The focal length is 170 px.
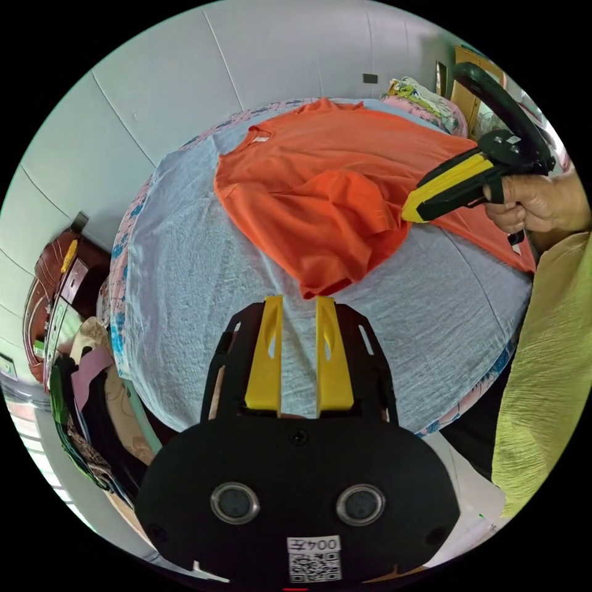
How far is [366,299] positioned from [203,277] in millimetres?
279

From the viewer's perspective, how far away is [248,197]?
0.29m

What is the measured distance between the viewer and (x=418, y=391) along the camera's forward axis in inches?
7.34

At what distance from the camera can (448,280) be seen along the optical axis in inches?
8.86

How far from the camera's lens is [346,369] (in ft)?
0.24

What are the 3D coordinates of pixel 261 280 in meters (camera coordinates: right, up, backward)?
(-0.057, 0.032, -0.268)

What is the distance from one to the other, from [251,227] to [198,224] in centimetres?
17.2

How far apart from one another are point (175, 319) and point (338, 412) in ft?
1.05

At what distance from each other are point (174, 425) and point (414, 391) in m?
0.40

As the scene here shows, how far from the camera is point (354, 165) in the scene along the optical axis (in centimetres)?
30.7

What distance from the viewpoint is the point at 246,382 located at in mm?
67

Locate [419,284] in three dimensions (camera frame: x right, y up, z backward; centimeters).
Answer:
(18.6, 2.6, -23.2)

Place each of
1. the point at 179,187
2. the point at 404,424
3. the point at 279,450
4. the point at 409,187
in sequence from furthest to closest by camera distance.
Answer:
the point at 179,187 → the point at 409,187 → the point at 404,424 → the point at 279,450

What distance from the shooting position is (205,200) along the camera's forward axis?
360 millimetres

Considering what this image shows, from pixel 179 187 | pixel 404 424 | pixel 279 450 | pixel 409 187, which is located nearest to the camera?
pixel 279 450

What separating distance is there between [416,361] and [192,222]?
0.51 metres

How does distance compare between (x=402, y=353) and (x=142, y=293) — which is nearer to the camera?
(x=402, y=353)

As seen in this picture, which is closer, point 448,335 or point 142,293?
point 448,335

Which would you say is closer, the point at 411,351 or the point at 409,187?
the point at 411,351

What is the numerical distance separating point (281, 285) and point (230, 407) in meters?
0.21

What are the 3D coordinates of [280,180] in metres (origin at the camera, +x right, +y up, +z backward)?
(-0.039, 0.265, -0.328)

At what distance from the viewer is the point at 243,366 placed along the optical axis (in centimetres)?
7.3

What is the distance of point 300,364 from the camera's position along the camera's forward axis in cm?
22.3
